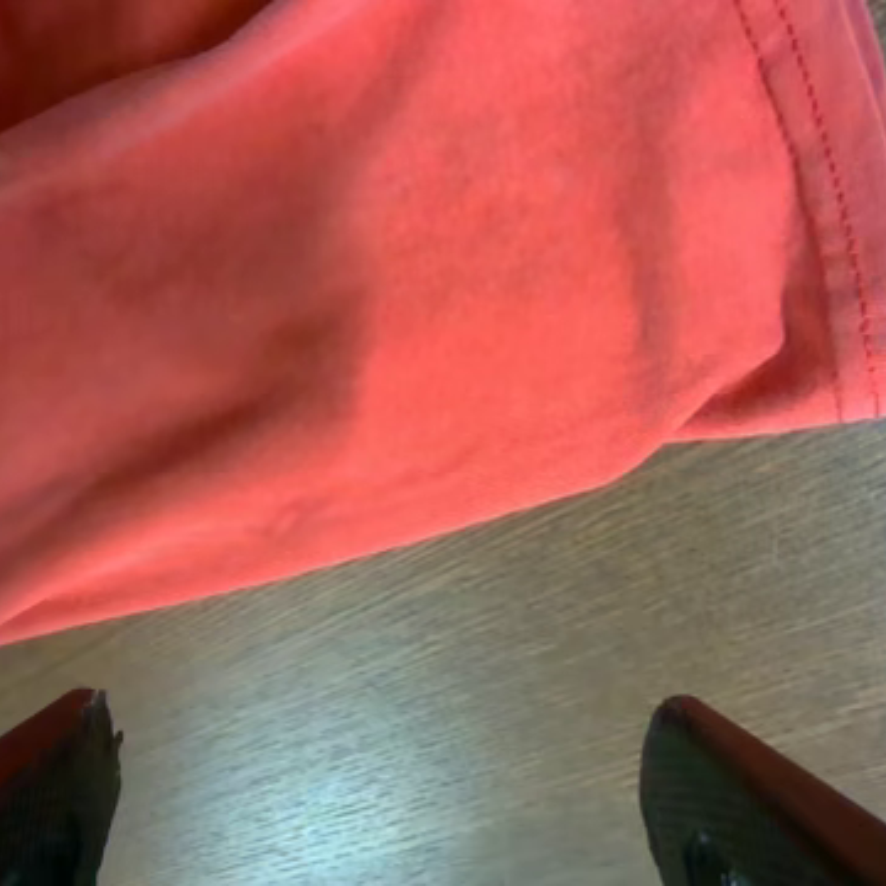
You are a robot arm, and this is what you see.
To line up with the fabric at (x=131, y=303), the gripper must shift left.
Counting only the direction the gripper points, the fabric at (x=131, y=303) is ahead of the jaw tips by 13.5 centimetres.
